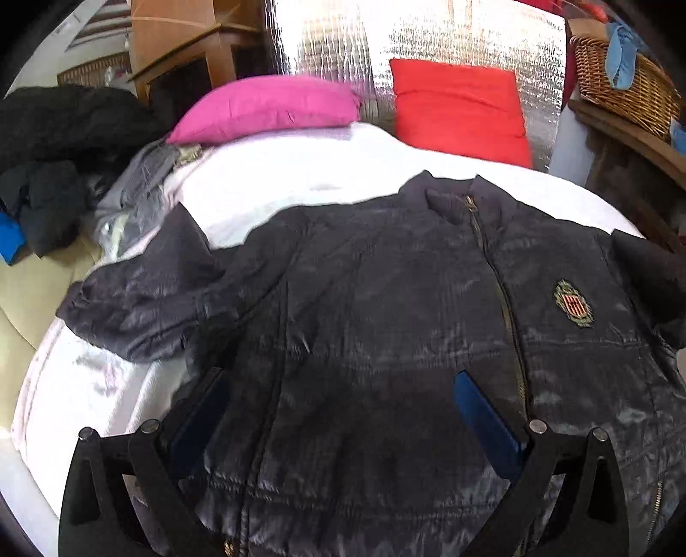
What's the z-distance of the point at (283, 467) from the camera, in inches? Approximately 5.7 in.
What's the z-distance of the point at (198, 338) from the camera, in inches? Approximately 6.5 in.
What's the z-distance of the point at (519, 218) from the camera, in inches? Approximately 10.0 in.
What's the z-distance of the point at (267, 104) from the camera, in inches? Approximately 14.0 in.
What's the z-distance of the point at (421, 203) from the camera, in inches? Approximately 11.1 in.
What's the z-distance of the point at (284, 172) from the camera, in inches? Approximately 15.4 in.
